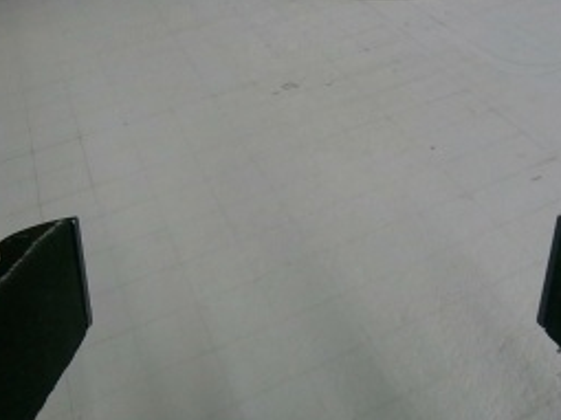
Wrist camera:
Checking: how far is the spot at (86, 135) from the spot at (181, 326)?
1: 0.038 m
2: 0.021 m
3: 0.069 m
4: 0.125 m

4

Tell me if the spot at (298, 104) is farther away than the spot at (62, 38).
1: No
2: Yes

1

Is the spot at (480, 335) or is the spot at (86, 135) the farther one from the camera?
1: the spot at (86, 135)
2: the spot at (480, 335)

1

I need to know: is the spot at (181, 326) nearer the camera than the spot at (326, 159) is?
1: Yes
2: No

1

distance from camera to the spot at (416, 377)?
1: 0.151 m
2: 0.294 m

1

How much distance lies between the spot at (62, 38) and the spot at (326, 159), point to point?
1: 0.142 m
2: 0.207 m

2

